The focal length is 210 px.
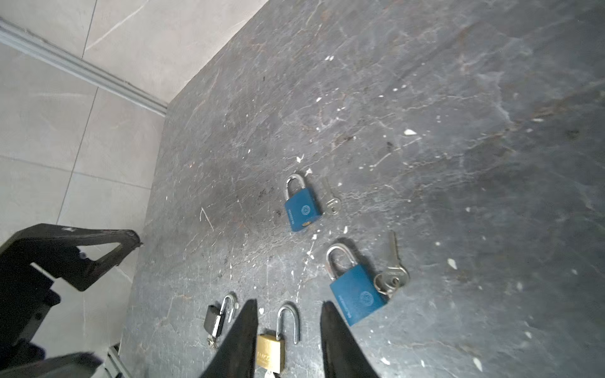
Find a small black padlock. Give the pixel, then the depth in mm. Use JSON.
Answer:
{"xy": [214, 319], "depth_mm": 296}

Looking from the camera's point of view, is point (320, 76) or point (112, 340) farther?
point (112, 340)

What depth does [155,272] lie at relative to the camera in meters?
0.49

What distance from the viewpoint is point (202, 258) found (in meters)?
0.37

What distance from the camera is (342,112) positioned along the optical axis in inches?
9.56

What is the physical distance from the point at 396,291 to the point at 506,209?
0.301ft

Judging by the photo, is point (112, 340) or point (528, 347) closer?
point (528, 347)

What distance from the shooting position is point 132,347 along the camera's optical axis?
1.620ft

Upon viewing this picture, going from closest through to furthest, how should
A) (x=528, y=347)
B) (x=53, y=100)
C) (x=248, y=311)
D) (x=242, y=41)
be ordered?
(x=248, y=311), (x=528, y=347), (x=242, y=41), (x=53, y=100)

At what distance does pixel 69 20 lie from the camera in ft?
1.67

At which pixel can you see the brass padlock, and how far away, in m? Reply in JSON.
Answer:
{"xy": [270, 351], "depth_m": 0.227}

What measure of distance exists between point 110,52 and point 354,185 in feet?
2.50

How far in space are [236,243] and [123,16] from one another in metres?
0.57

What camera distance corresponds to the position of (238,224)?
1.070 ft

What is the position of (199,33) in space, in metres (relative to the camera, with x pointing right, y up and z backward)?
(-0.219, 0.358, -0.520)

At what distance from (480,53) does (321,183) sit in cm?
16.6

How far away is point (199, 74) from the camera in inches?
22.60

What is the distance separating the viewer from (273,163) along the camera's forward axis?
30.2 cm

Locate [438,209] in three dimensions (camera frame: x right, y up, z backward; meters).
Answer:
(0.116, -0.014, -0.164)
